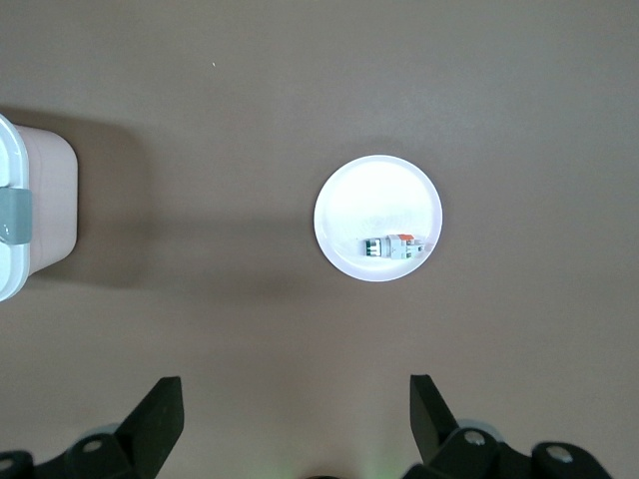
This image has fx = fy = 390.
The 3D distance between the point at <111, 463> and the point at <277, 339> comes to 21.1 in.
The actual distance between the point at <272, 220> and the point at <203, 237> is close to 4.3 in.
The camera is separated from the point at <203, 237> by 23.3 in.
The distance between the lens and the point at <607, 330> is 23.6 in.
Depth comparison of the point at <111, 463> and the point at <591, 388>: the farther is the point at <591, 388>.
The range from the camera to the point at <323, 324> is 24.2 in.
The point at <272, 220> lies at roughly 23.0 in from the camera.
